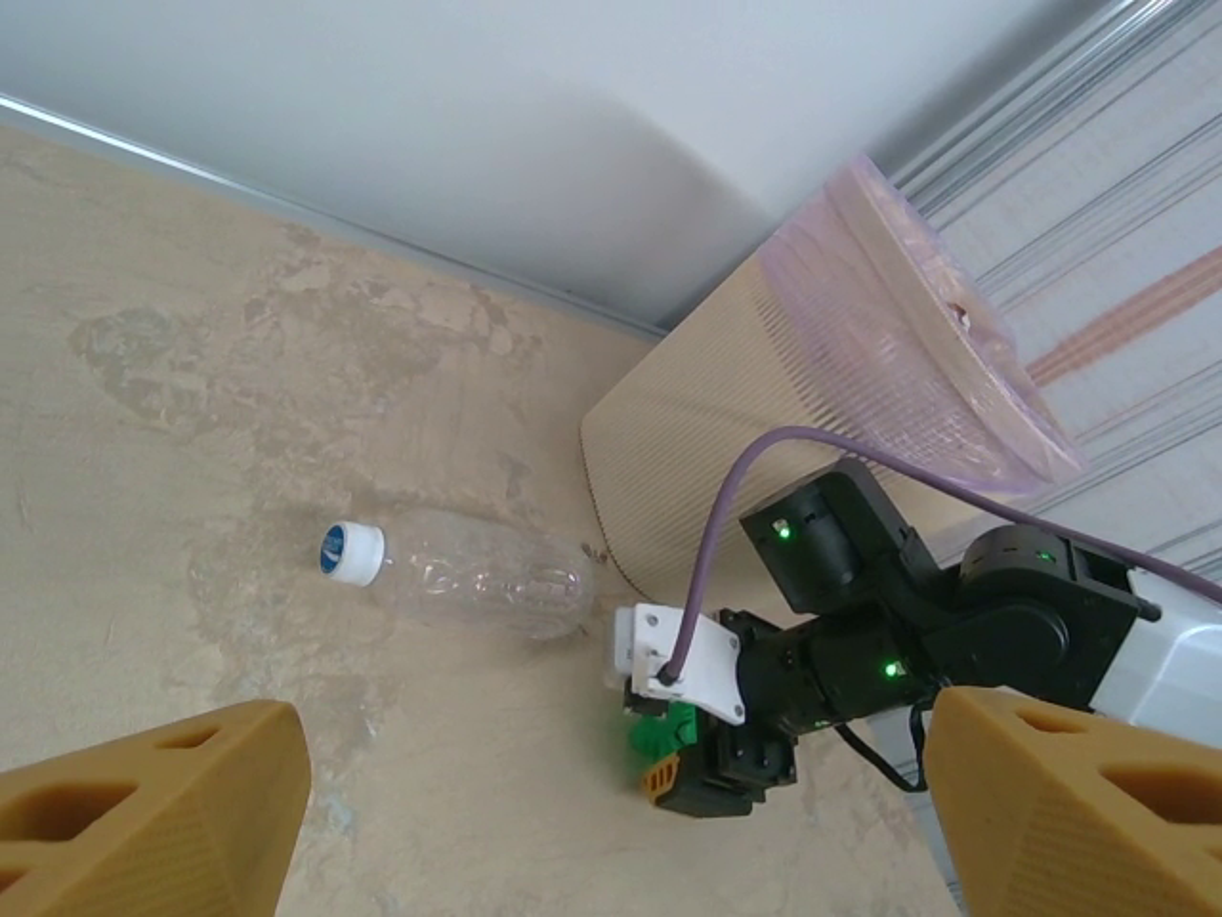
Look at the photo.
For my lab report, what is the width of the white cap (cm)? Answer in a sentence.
That'd be about 3.3 cm.
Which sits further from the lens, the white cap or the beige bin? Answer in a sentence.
The more distant is the beige bin.
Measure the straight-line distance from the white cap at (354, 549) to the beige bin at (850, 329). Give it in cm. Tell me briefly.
Around 31.2 cm, point to point.
